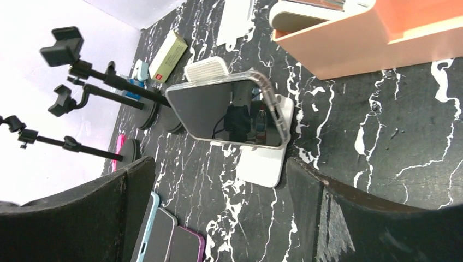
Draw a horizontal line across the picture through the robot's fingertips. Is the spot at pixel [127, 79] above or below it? above
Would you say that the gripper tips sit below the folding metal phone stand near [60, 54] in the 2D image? yes
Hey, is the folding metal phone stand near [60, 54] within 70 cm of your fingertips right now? yes
